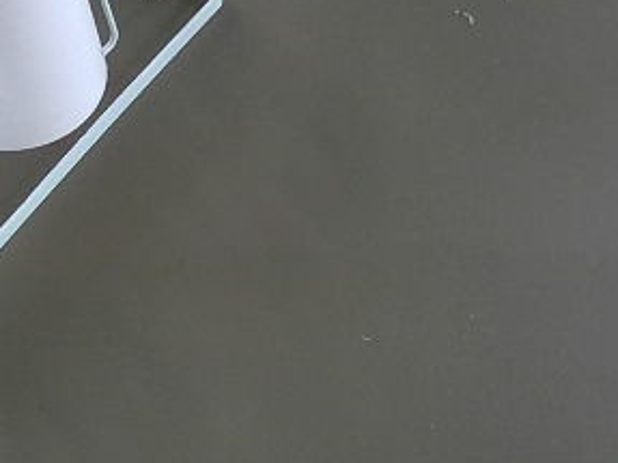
Question: Quick one: depth of the spot at [498, 408]? Tell me briefly.
Answer: Somewhere near 46.0 centimeters.

Question: Where along the depth axis is the spot at [143, 190], counting from the camera? Tell me briefly.
Answer: Roughly 47.6 centimeters.

Question: Between the spot at [11, 125] and the spot at [319, 388], what's the distance? Tell me briefly.
Answer: That's roughly 18.1 centimeters.

